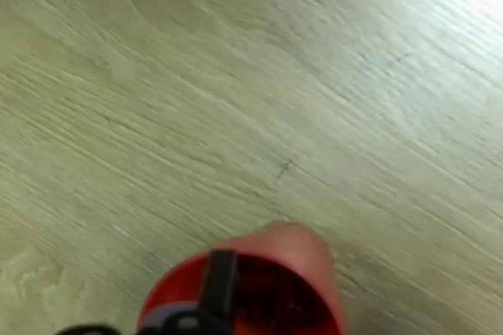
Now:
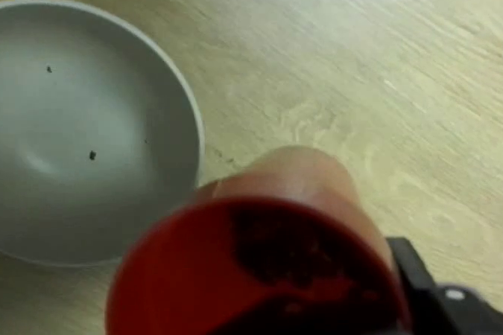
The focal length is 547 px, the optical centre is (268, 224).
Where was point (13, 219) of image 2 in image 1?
out of view
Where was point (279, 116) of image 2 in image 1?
out of view
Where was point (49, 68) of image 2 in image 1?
out of view
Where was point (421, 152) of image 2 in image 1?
hidden
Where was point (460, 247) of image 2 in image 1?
out of view
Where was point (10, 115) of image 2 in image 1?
out of view
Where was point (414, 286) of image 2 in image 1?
on the gripper
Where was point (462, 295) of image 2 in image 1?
on the gripper
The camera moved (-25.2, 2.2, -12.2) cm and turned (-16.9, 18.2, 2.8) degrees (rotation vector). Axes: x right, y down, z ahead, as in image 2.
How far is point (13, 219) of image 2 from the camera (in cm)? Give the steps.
In image 1: out of view, so can't triangulate
Depth ≈ 33.2 cm
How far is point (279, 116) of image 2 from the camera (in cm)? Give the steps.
In image 1: out of view, so can't triangulate
Depth ≈ 36.6 cm
